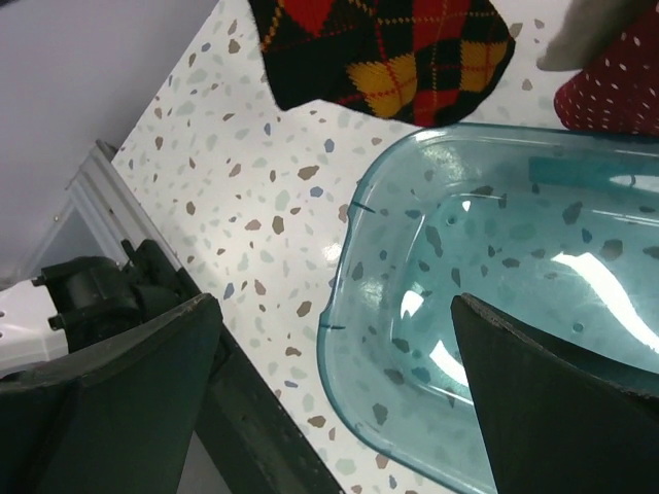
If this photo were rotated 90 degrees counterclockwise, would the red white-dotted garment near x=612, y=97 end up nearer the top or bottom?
Top
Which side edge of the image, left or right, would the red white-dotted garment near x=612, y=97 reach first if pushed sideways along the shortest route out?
Right
